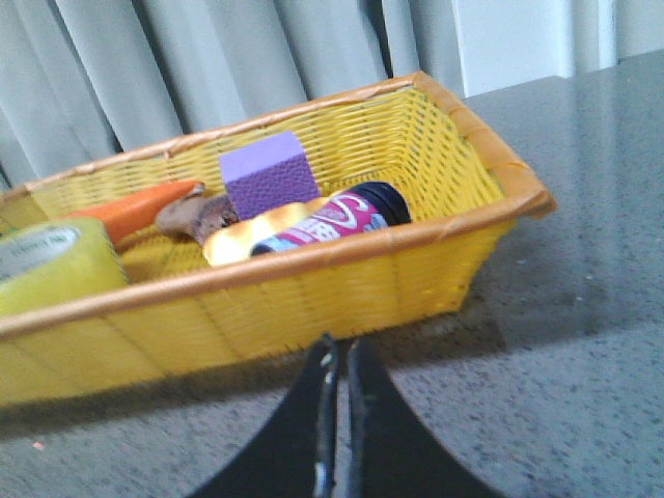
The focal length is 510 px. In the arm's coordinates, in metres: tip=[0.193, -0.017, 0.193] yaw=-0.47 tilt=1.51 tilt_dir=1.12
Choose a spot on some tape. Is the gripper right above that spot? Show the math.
Tape: pixel (52, 265)
Where the gripper would land: below the picture
Gap right in the picture ~ -0.176 m
Gap up in the picture ~ 0.177 m
Picture right, in the arm's axes = (cos(yaw), sin(yaw)) = (cos(-0.47), sin(-0.47)) = (0.892, -0.453)
Picture up, in the arm's axes = (-sin(yaw), cos(yaw)) = (0.453, 0.892)
Move = gap right * picture right + gap up * picture up = -0.176 * (0.892, -0.453) + 0.177 * (0.453, 0.892) = (-0.077, 0.238) m
New position = tip + move = (0.193, -0.017) + (-0.077, 0.238) = (0.116, 0.221) m
Distance to move = sqrt((-0.077)**2 + 0.238**2) = 0.250 m
Lined up (within 0.02 m)? 0.250 >= 0.02, so no
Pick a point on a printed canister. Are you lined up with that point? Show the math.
Printed canister: pixel (312, 227)
Where the gripper would land: below the picture
Gap right in the picture ~ -0.016 m
Gap up in the picture ~ 0.137 m
Picture right, in the arm's axes = (cos(yaw), sin(yaw)) = (cos(-0.47), sin(-0.47)) = (0.892, -0.453)
Picture up, in the arm's axes = (-sin(yaw), cos(yaw)) = (0.453, 0.892)
Move = gap right * picture right + gap up * picture up = -0.016 * (0.892, -0.453) + 0.137 * (0.453, 0.892) = (0.048, 0.129) m
New position = tip + move = (0.193, -0.017) + (0.048, 0.129) = (0.241, 0.112) m
Distance to move = sqrt(0.048**2 + 0.129**2) = 0.138 m
Lined up (within 0.02 m)? 0.138 >= 0.02, so no
